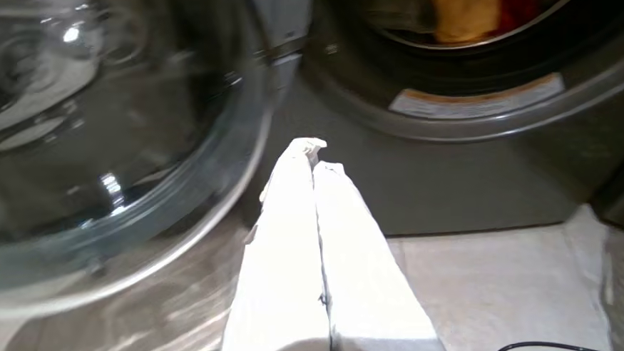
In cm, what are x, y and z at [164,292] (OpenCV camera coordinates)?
(-28.2, 22.2, 85.2)

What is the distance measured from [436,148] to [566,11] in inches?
10.21

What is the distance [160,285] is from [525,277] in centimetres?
69.4

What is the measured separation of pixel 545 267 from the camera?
3.030 feet

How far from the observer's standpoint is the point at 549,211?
3.042ft

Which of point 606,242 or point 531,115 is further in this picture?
point 606,242

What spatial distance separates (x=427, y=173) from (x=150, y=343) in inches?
22.14

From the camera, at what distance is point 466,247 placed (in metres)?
0.945

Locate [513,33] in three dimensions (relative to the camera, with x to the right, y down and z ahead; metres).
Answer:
(0.303, -0.215, 0.748)

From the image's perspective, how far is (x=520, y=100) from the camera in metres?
0.718

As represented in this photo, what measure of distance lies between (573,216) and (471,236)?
19.4 centimetres

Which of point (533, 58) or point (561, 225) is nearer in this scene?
point (533, 58)

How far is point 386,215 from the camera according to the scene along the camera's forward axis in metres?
0.878

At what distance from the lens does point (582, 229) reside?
0.979 metres

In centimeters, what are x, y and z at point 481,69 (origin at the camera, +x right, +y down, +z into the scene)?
(24.6, -15.5, 71.8)

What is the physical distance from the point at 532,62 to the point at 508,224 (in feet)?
1.189

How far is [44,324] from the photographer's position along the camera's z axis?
2.626ft

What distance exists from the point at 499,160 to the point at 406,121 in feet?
0.608

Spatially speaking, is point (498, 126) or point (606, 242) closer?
point (498, 126)

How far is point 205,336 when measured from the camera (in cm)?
80.4

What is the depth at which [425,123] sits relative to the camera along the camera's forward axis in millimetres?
717
